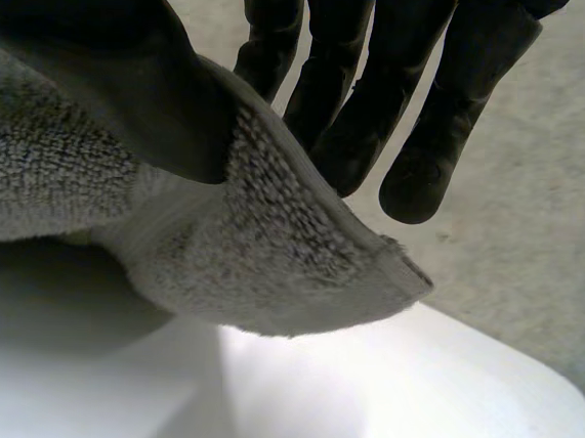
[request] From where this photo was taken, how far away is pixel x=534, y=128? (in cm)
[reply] 57.0
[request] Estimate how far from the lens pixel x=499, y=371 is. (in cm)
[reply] 50.8
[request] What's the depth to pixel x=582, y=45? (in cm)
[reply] 54.4
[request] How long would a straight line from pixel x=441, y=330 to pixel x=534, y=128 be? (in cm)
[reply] 31.1
